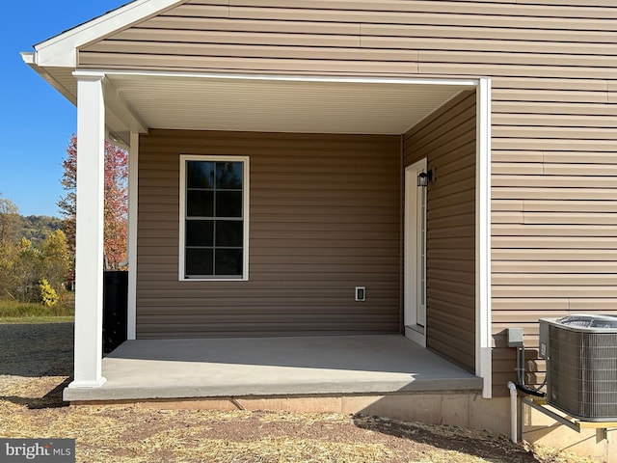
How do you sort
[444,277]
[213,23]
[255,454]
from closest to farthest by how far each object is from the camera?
[255,454]
[213,23]
[444,277]

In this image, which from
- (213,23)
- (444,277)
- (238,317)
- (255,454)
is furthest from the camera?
(238,317)

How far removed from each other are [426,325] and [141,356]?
304 cm

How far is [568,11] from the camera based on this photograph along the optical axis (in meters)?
4.81

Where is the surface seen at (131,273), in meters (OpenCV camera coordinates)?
(-2.15, 0.51, 6.76)

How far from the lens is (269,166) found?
7012 millimetres

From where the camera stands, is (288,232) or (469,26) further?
(288,232)

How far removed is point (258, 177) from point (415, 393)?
345 cm

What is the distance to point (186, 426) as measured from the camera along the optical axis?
13.4 feet

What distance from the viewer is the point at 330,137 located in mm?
7086

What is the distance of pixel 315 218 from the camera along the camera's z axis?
7059 mm

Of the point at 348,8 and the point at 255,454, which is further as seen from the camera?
the point at 348,8

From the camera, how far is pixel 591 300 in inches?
189

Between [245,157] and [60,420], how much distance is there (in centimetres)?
383

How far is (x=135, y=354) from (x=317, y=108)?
3.15 meters

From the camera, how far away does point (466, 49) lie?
15.5 feet

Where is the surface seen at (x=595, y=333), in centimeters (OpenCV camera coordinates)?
(196, 70, 382)

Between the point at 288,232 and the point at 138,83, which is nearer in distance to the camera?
the point at 138,83

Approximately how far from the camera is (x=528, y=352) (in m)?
4.73

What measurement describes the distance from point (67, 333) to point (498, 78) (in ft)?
25.4

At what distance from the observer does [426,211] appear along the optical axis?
6.21m

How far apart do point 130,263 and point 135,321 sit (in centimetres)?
70

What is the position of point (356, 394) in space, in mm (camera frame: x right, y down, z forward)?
(393, 1339, 4594)
